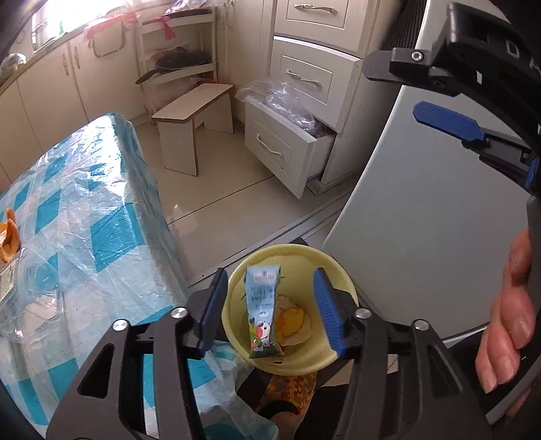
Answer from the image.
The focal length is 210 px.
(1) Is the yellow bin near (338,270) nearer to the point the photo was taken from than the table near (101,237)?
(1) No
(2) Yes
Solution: (1)
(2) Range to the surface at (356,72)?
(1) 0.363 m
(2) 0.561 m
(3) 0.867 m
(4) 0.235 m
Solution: (1)
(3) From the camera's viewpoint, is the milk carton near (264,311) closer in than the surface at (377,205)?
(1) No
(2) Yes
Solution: (2)
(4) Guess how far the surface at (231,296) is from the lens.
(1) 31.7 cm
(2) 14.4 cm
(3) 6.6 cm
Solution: (1)
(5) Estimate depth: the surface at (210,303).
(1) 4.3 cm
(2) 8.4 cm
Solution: (2)
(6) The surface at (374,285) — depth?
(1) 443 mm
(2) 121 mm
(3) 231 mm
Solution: (1)
